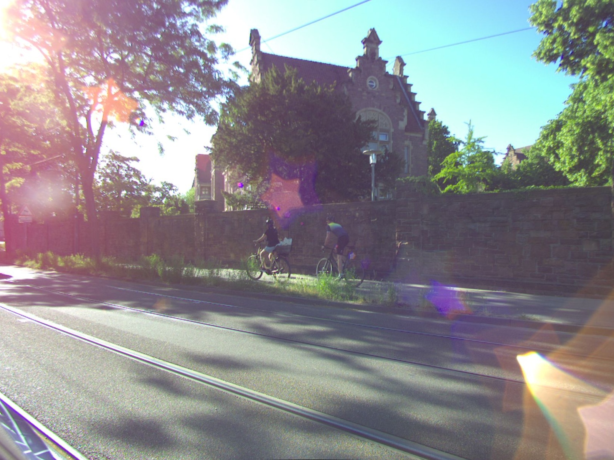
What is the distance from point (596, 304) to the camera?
23.5 feet

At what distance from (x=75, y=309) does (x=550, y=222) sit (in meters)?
10.5

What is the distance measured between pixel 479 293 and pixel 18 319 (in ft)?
30.5

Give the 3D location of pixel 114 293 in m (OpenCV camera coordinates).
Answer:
(-5.26, 1.71, 10.62)

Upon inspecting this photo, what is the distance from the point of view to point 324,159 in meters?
17.2

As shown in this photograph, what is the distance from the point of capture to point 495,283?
8.97 m

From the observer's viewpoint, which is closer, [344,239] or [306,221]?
[344,239]

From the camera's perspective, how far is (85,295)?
33.6 feet

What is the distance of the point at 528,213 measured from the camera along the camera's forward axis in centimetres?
860

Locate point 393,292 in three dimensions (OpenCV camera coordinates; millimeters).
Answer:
(2014, 1407, 8851)

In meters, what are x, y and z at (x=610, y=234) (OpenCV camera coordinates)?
(6.20, 0.09, 7.68)

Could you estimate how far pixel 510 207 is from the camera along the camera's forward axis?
8.85 m

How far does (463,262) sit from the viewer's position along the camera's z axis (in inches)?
375

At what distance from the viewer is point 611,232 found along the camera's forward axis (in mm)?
7643

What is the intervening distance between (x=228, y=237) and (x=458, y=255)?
9.07m

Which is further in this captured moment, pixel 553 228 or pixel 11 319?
pixel 553 228

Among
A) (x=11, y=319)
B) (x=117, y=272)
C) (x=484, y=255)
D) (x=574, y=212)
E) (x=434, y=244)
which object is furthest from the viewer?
(x=117, y=272)

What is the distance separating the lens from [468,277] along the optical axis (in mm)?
9367

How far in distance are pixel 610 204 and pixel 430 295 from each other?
402 cm

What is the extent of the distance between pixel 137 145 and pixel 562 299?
19903 millimetres

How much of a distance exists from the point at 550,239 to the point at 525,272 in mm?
883

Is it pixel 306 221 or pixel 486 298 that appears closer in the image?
pixel 486 298

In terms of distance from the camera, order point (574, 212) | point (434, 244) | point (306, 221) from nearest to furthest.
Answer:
point (574, 212) < point (434, 244) < point (306, 221)
